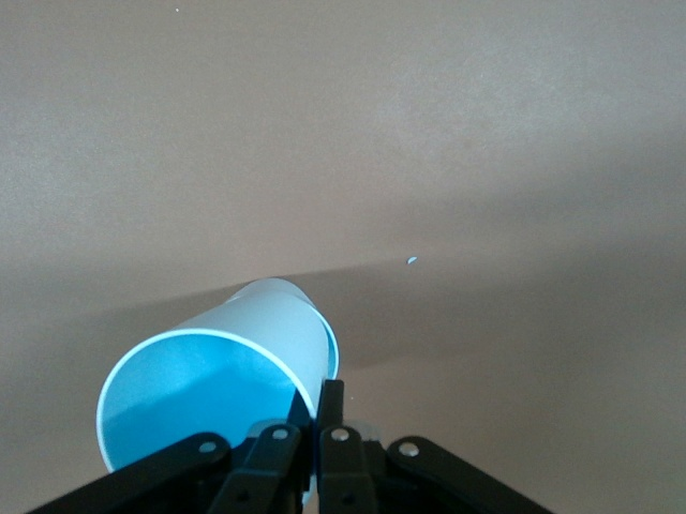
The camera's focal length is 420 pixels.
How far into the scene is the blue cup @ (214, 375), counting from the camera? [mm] 197 mm.
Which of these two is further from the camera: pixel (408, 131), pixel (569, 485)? Pixel (569, 485).
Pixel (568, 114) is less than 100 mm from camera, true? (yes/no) No.
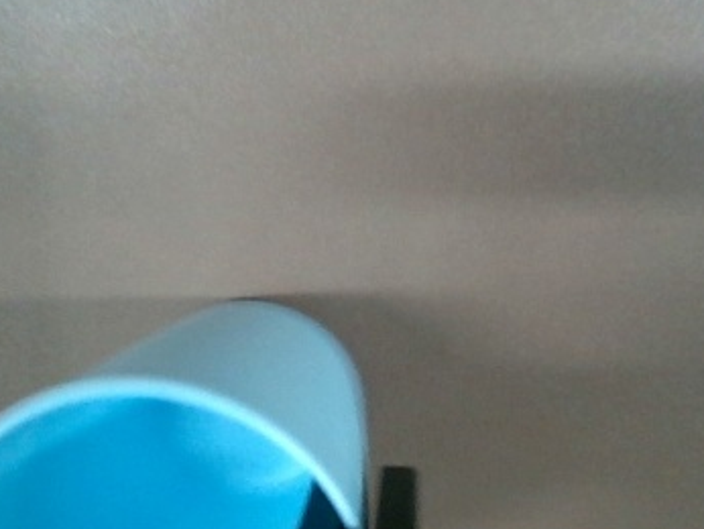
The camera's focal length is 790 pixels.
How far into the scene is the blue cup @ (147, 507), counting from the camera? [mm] 194 mm.
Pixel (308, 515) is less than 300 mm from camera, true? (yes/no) Yes.
